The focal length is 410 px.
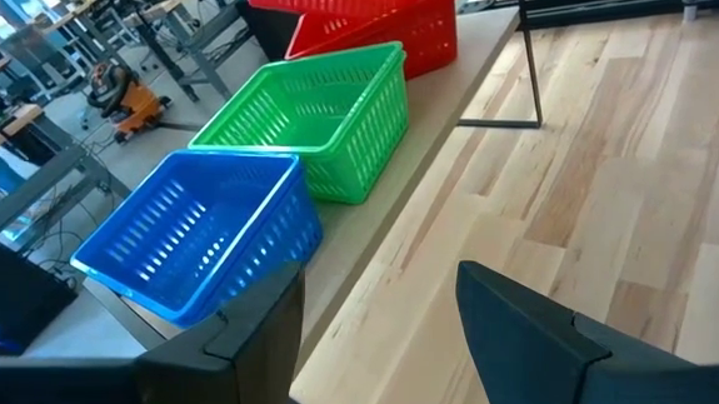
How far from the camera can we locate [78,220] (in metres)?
2.675

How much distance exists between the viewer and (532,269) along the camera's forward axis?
0.358 m

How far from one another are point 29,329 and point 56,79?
6.824 ft

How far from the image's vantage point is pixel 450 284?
15.00 inches

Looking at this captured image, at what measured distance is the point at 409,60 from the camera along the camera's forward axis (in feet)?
1.158

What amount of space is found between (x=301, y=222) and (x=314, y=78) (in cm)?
16.2

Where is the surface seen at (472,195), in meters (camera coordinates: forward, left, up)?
(0.445, -0.123, 0.007)

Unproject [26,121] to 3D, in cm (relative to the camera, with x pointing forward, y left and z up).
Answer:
(220.5, 185.5, 44.6)

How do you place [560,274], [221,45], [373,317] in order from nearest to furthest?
[560,274] → [373,317] → [221,45]

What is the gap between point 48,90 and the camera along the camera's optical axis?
318.8 centimetres

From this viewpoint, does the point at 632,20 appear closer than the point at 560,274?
No

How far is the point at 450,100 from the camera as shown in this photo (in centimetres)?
32.5

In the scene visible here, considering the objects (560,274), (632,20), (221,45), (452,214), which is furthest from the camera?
(221,45)

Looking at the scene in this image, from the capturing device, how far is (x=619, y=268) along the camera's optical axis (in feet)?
1.074

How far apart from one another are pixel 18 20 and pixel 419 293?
393.5 cm

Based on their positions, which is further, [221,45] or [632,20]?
[221,45]

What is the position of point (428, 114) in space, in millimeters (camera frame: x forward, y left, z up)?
(324, -54, 69)

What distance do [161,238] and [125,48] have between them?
3.976 m

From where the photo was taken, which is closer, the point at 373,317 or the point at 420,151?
the point at 420,151

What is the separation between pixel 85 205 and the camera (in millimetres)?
2724

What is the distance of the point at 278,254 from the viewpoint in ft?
0.760

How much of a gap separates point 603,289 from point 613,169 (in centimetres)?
13.5

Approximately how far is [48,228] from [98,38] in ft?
5.841
